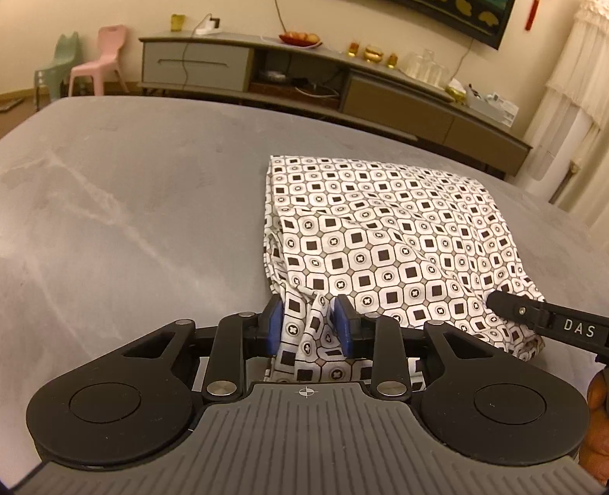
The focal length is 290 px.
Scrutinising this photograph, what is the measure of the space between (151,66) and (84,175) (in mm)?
1492

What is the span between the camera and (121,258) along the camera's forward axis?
16.7 centimetres

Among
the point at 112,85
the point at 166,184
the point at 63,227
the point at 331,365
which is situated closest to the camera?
the point at 331,365

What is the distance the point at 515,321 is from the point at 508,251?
0.074 meters

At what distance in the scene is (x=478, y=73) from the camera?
134.3cm

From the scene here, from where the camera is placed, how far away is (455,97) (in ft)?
4.471

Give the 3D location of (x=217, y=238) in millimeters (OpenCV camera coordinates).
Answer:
(-62, -6, 198)

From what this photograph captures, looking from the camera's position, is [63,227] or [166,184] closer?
[63,227]

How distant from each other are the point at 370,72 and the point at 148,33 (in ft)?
4.831

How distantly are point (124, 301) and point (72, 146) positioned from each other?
9.14 inches

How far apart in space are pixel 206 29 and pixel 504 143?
5.916 feet

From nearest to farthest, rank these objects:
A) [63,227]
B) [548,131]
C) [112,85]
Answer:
[63,227] → [548,131] → [112,85]

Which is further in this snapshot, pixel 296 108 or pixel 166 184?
pixel 296 108

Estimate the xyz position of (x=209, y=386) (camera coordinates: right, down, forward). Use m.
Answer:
(-0.023, 0.034, 0.063)

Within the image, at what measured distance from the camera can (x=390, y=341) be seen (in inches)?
3.33

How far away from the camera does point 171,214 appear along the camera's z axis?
0.668 ft

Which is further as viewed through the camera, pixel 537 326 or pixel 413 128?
pixel 413 128

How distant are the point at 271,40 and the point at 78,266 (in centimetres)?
157.4

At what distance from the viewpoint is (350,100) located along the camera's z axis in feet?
4.248

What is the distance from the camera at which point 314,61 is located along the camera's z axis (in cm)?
136.8

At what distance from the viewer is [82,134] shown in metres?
0.254

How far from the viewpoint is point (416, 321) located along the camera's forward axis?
6.37 inches

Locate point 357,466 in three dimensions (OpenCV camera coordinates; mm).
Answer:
(10, 41, 42)
